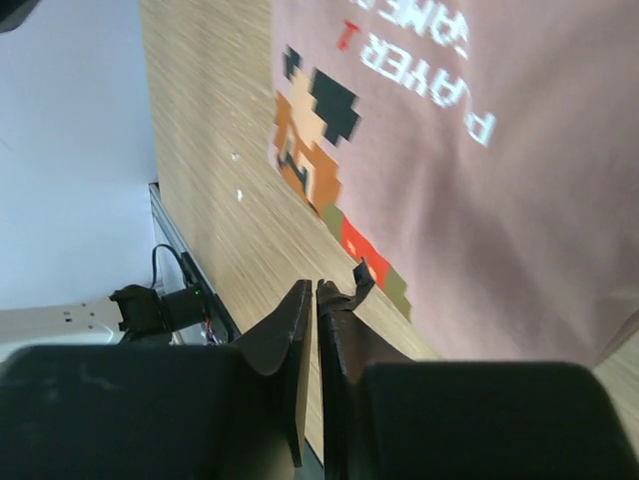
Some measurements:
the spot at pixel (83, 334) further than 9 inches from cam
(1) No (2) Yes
2
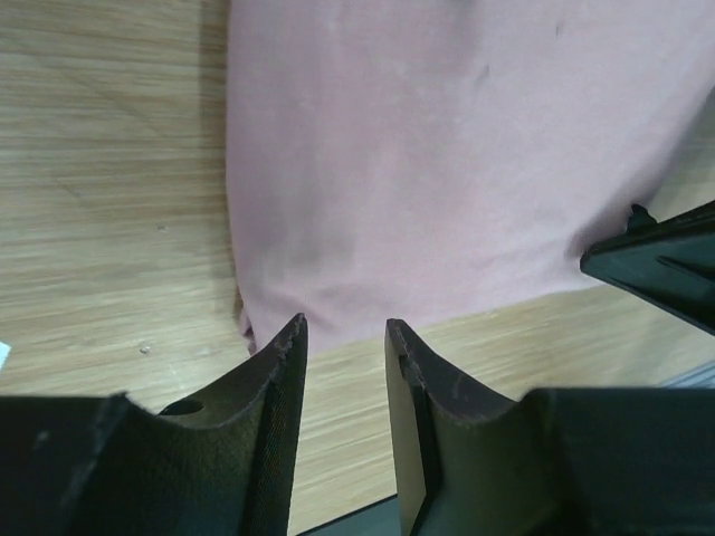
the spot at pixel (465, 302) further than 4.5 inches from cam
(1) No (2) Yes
2
